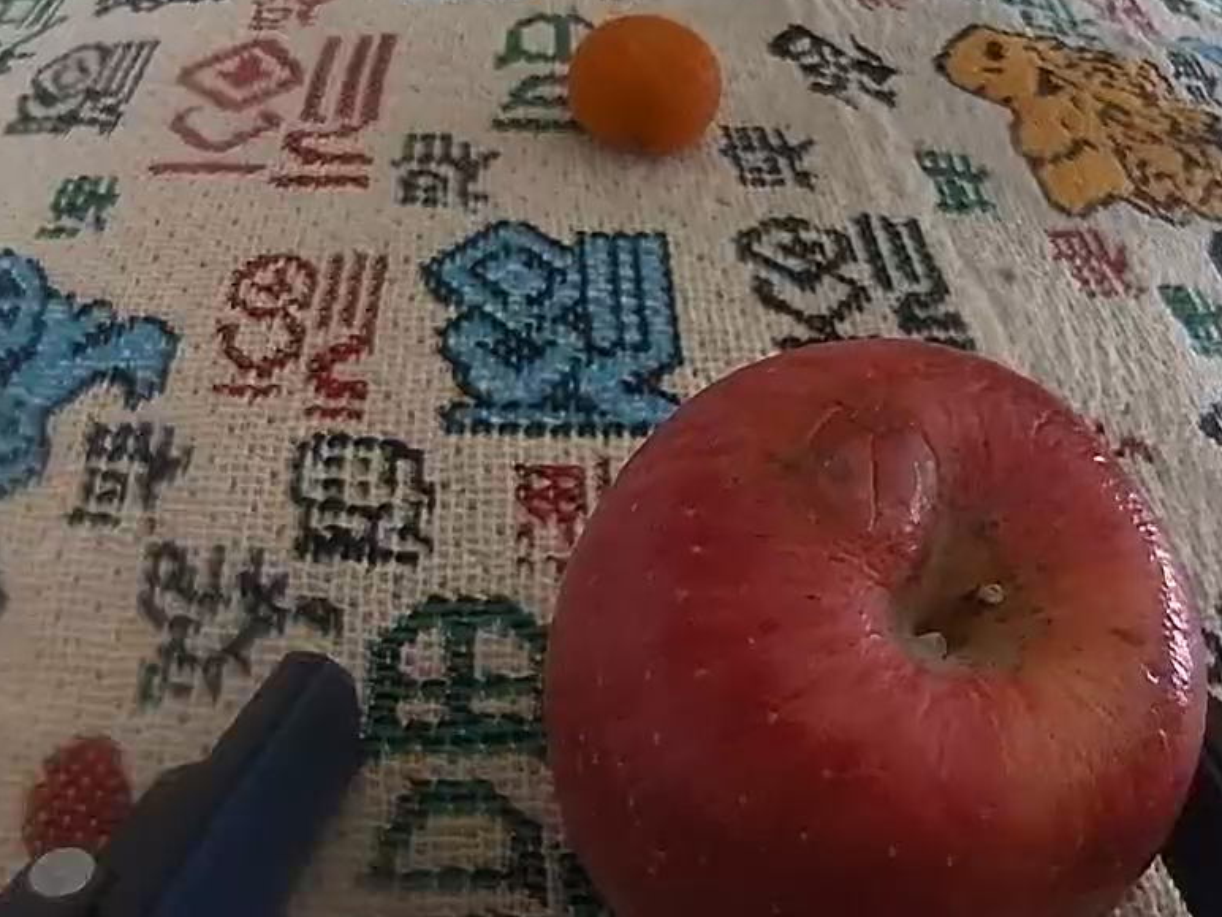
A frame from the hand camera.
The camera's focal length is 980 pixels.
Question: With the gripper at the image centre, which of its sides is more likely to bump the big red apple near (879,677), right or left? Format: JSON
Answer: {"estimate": "right"}

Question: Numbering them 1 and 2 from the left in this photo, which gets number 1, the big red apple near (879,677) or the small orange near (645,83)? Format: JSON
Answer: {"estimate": "the small orange"}

